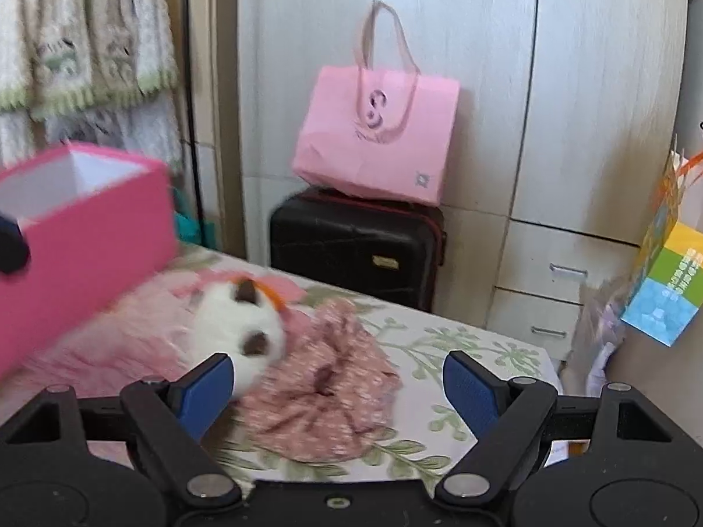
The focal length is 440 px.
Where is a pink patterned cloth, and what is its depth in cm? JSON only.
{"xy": [322, 405], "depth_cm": 24.9}
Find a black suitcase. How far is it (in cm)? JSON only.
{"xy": [383, 250], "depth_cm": 82.5}
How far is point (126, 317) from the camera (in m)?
0.349
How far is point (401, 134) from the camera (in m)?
0.818
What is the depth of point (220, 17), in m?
1.096
